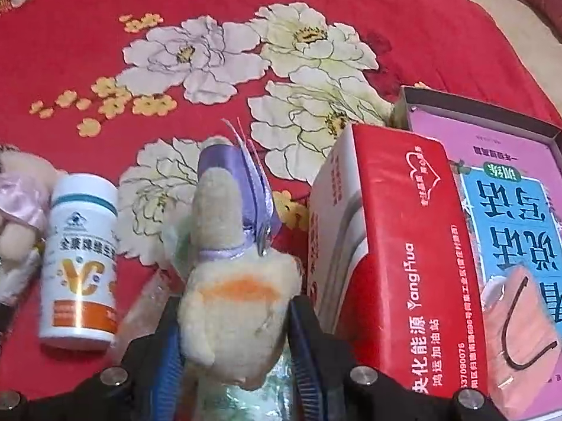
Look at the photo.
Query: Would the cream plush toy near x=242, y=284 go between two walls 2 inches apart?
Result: yes
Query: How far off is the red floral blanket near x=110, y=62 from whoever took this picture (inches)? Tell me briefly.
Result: Roughly 13.9 inches.
